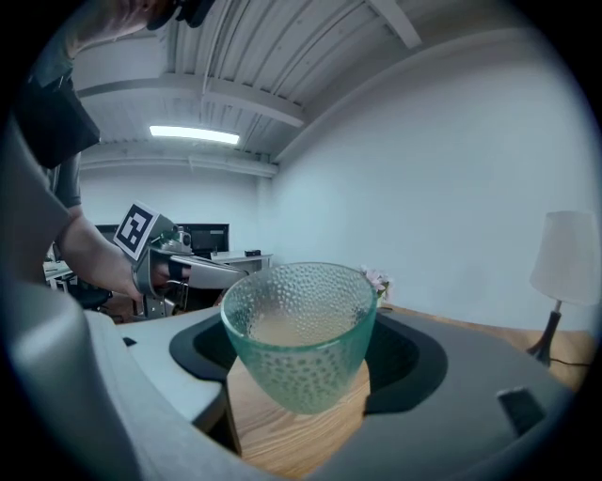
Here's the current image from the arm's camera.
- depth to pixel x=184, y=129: 1.0 m.
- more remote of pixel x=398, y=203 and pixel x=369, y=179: Pixel x=369, y=179.
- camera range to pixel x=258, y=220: 2.8 m.
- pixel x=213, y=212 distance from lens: 2.4 m.
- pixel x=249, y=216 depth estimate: 2.8 m.
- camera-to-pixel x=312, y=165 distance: 1.6 m.
